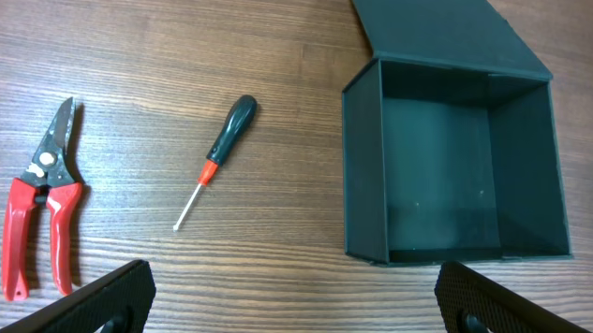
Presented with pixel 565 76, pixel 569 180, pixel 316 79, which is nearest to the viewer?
pixel 316 79

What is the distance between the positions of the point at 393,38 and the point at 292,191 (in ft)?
0.579

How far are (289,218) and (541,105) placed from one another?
11.27 inches

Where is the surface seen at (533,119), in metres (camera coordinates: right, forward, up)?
(0.253, 0.320, 0.050)

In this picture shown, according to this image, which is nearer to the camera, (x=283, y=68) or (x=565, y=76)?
(x=283, y=68)

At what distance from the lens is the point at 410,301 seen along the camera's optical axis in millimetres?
324

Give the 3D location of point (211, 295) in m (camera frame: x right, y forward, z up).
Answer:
(-0.079, 0.282, -0.120)

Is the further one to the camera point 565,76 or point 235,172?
point 565,76

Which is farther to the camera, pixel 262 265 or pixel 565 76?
pixel 565 76

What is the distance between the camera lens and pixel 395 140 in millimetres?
346

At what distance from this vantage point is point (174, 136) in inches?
11.63

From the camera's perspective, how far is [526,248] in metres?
0.323

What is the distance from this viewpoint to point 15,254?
24.3 cm

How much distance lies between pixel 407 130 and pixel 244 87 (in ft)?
0.628

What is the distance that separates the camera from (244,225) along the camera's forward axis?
29.7cm

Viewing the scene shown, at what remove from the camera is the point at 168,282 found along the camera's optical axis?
0.903 feet

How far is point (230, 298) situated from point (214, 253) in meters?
0.045

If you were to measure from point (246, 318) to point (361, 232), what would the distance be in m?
0.135

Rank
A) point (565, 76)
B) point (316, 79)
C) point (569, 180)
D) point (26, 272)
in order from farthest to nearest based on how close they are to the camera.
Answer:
point (565, 76) → point (569, 180) → point (316, 79) → point (26, 272)

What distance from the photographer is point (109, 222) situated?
27.2 centimetres

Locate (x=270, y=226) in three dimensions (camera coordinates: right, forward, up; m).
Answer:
(-0.026, 0.303, -0.060)

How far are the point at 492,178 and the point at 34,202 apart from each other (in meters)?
0.474

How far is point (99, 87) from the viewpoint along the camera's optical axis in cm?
28.7
